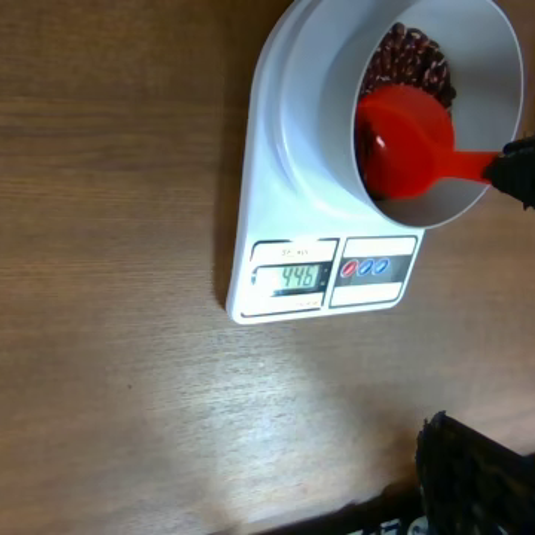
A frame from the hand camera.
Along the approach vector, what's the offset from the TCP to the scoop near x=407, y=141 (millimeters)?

170 millimeters

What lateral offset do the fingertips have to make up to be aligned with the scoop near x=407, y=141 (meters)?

right: 0.102 meters

